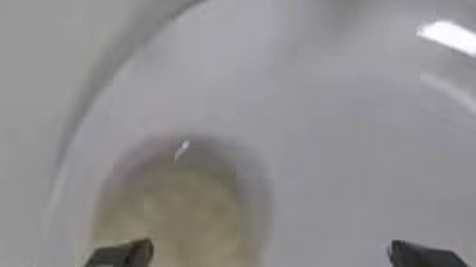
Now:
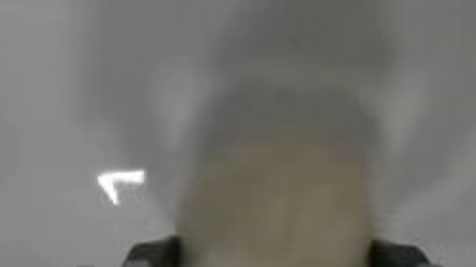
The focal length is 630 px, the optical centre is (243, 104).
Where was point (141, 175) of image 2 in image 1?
out of view
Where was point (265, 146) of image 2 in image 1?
out of view
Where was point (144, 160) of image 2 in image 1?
out of view
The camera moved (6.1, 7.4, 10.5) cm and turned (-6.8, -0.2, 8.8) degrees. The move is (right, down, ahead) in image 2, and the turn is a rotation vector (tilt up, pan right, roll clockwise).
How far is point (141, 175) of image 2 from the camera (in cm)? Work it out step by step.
Match in image 1: out of view, so can't triangulate
Depth ~ 24.4 cm
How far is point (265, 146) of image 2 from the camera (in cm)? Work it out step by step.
Match in image 1: out of view, so can't triangulate
Depth ~ 24.3 cm
